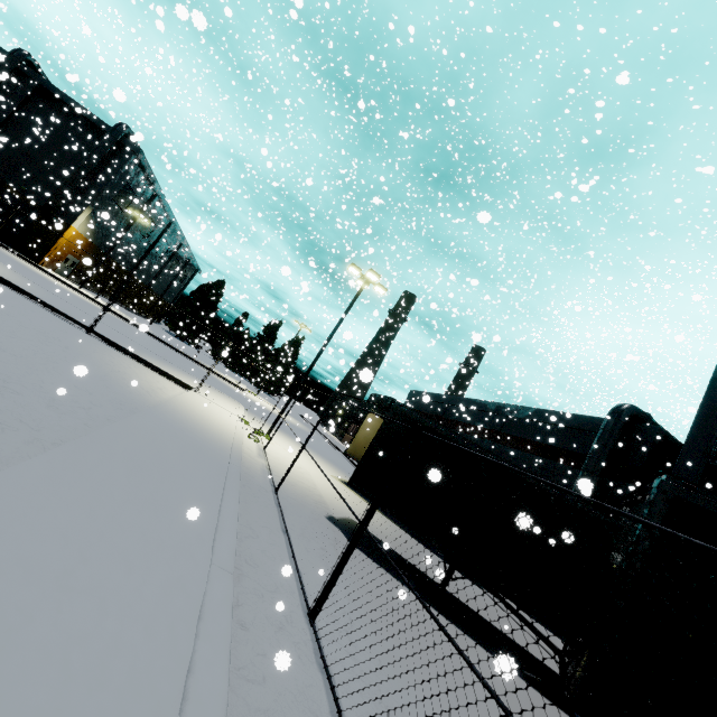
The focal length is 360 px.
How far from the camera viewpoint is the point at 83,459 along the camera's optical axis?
512cm

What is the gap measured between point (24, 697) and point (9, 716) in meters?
0.12

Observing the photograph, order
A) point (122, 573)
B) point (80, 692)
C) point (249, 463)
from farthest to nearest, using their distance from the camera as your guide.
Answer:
point (249, 463) → point (122, 573) → point (80, 692)

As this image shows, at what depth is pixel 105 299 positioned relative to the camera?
49.0m

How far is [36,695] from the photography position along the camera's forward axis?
2176mm

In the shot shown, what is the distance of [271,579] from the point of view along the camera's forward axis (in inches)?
211

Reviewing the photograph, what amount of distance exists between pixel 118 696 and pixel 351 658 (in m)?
3.11

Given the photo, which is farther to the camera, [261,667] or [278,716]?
[261,667]

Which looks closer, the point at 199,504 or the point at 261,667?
the point at 261,667

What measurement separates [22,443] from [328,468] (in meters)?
17.4

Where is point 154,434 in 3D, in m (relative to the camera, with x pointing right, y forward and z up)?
(-4.54, 7.97, -1.68)

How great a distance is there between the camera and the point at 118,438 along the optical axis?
658 centimetres

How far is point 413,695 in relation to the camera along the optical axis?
16.2ft

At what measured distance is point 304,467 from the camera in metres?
16.0

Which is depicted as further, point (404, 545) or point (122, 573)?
point (404, 545)

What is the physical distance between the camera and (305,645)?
437 centimetres

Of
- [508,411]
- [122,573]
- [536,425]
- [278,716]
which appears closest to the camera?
[278,716]

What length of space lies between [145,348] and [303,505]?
16.7 meters

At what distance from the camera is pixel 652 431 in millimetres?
18984

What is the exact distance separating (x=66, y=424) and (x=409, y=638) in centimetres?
721

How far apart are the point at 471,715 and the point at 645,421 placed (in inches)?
818

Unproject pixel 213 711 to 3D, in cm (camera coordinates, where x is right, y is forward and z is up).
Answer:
(-109, 269, -265)

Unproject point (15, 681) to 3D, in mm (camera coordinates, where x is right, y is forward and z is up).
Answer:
(-2091, 2184, -1969)
